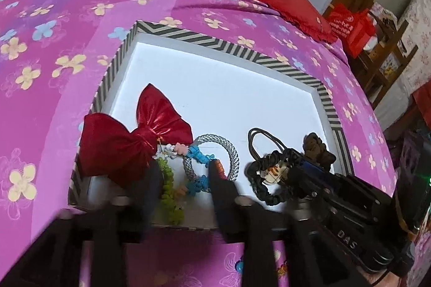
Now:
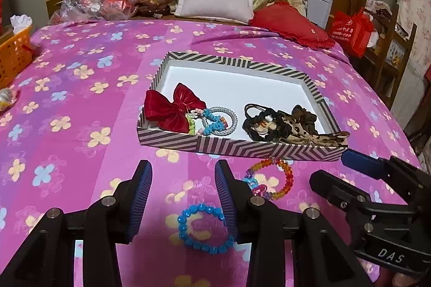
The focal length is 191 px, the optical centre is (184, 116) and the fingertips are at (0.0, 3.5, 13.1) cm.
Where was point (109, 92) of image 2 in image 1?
[39, 87]
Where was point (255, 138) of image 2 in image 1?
[262, 198]
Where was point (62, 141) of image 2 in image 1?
out of view
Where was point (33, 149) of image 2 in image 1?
out of view
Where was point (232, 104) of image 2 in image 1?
[231, 126]
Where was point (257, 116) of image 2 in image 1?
[266, 157]
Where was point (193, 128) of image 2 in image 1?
[169, 182]
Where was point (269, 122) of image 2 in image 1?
[282, 167]
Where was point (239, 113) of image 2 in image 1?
[241, 145]
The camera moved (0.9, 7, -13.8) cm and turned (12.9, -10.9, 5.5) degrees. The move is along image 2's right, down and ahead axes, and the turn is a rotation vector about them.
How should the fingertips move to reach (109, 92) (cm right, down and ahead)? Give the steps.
In image 1: (39, 87)
Lens distortion: noticeable, but triangulation still works here
Corrected for the turn = (39, 87) rotated by (-12.9, 10.9, -5.5) degrees = (90, 142)
Shift in y = 142 - 92 = 50 px
Pixels from centre = 142 - 116 = 26 px
Depth = (focal length * move down - pixels from centre * move ahead) / shift = (191 * 7 - 26 * (-13.8)) / 50 = (1337 - (-358.8)) / 50 = 1695.8 / 50 = 33.9 cm
Right of the camera ≈ -14.2 cm
Down from the camera ≈ -4.5 cm
Offset = (right, down, depth) - fingertips = (-14.2, -4.5, 33.9) - (0.0, 3.5, 13.1) = (-14.2, -8.0, 20.8) cm
Would the fingertips close on that exact spot? no
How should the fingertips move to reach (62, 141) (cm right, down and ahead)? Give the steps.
In image 1: out of view, so can't triangulate
Estimated depth ≈ 25.0 cm
Right of the camera ≈ -18.8 cm
Down from the camera ≈ 3.9 cm
Offset = (right, down, depth) - fingertips = (-18.8, 3.9, 25.0) - (0.0, 3.5, 13.1) = (-18.8, 0.4, 11.9) cm
Would the fingertips close on that exact spot? no
